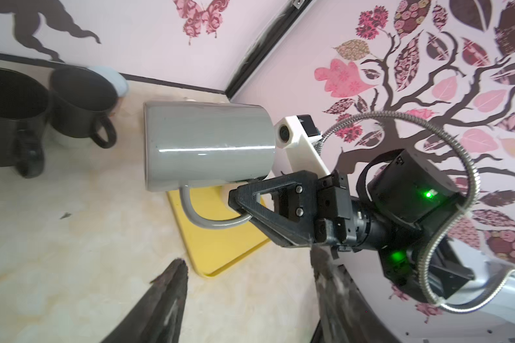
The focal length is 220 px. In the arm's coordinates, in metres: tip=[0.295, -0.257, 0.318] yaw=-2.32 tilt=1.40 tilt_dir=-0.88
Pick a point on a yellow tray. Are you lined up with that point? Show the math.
Yellow tray: at (216, 247)
Going straight down, the gripper lands: below the image
Offset right in the image ≈ 0.155 m
Offset up in the image ≈ 0.186 m
Image right, in the arm's axes = (cos(yaw), sin(yaw)) = (cos(-2.32), sin(-2.32)) = (-0.681, -0.732)
Image up, in the arm's axes = (-sin(yaw), cos(yaw)) = (0.732, -0.681)
Move = offset right × image right + offset up × image up = 0.155 × (-0.681, -0.732) + 0.186 × (0.732, -0.681) = (0.031, -0.240) m
New position = tip + move = (0.295, -0.257) + (0.031, -0.240) = (0.326, -0.497) m
Length of the move = √(0.031² + (-0.240)²) = 0.242 m
Lined up (within 0.02 m)? 0.242 ≥ 0.02, so no
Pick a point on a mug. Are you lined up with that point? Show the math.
Mug: at (4, 101)
Going straight down, the gripper lands: below the image
Offset right in the image ≈ -0.236 m
Offset up in the image ≈ 0.230 m
Image right, in the arm's axes = (cos(yaw), sin(yaw)) = (cos(-2.32), sin(-2.32)) = (-0.681, -0.732)
Image up, in the arm's axes = (-sin(yaw), cos(yaw)) = (0.732, -0.681)
Move = offset right × image right + offset up × image up = -0.236 × (-0.681, -0.732) + 0.230 × (0.732, -0.681) = (0.329, 0.016) m
New position = tip + move = (0.295, -0.257) + (0.329, 0.016) = (0.624, -0.241) m
Length of the move = √(0.329² + 0.016²) = 0.329 m
Lined up (within 0.02 m)? 0.329 ≥ 0.02, so no
